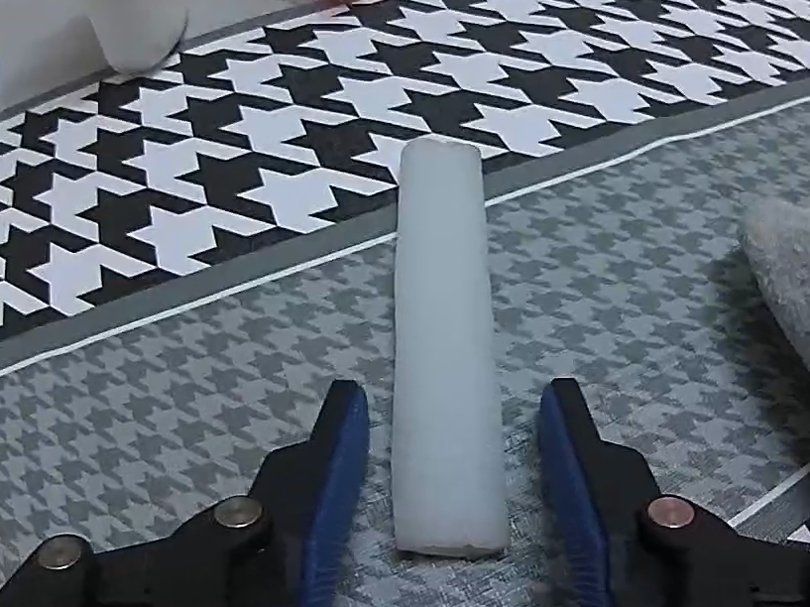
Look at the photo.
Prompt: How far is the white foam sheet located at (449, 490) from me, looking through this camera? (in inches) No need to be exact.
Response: approx. 4 inches

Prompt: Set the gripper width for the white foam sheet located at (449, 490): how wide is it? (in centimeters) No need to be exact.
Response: approx. 2 centimeters

